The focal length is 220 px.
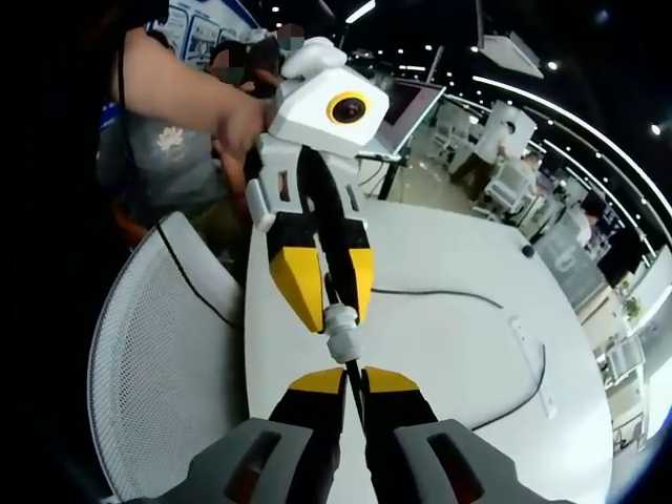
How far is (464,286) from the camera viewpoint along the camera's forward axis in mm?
482

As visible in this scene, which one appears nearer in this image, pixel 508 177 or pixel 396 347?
pixel 396 347

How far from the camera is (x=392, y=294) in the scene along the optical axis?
41.1 cm

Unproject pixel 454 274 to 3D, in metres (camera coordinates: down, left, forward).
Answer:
(0.033, -0.266, 0.501)

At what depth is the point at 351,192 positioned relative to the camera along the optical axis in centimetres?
16.4

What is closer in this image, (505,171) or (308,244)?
(308,244)

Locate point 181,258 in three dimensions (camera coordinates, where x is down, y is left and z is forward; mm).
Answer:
(-3, 203, 220)

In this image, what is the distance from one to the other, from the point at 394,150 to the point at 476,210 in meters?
3.068

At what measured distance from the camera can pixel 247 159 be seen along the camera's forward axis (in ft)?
0.466

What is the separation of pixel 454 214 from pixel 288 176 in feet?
2.488

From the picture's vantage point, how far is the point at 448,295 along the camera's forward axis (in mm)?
447

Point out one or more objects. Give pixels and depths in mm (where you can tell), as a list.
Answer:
- cable [356, 370]
- gland [341, 329]: 119 mm

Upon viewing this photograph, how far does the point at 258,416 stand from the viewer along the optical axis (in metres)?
0.213

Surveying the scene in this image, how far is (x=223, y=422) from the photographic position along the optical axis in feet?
0.627

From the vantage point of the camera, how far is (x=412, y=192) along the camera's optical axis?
268.3 centimetres

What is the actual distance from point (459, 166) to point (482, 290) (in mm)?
3767

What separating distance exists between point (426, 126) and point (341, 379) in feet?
17.997

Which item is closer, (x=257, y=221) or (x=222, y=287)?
(x=257, y=221)
